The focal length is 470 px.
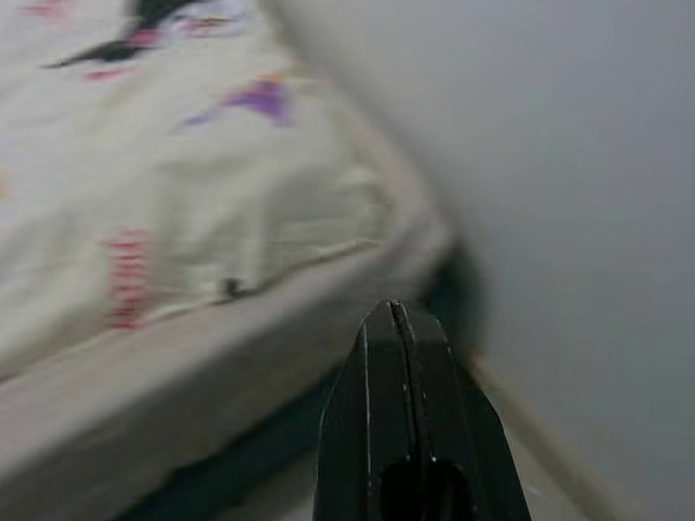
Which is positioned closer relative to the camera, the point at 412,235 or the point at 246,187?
the point at 246,187

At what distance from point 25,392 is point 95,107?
0.33 metres

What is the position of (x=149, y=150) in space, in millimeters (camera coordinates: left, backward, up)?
(206, -502, 114)

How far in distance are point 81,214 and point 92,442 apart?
20.8 cm

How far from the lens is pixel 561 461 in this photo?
2.505 ft

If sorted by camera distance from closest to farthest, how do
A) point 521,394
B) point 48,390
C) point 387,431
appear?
1. point 387,431
2. point 48,390
3. point 521,394

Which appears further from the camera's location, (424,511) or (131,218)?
(131,218)

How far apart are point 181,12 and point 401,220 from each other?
1.442ft

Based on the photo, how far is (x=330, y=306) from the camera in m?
0.52

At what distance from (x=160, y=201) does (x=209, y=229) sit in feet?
0.18

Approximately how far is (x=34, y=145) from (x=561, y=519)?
2.946 feet

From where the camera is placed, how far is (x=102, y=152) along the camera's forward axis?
52.0 centimetres

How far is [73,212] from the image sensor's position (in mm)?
463

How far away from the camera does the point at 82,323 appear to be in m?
0.45

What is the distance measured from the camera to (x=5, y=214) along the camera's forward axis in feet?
1.55

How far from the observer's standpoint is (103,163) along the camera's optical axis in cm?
50.4

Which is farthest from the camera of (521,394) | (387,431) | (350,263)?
(521,394)

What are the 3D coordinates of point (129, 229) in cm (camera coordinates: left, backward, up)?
(20.7, -46.0, 2.9)

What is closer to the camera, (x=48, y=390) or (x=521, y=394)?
(x=48, y=390)

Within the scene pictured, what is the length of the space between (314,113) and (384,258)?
0.588ft

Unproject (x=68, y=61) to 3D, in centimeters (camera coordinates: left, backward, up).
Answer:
(36.7, -63.6, 26.2)

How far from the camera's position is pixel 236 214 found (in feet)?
1.57

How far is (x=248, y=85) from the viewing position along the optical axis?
0.56 meters
